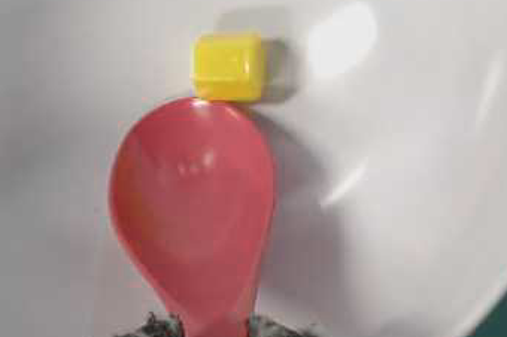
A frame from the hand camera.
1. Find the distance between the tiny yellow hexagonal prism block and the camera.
21.6 cm
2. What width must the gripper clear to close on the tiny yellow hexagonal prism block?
1.6 cm
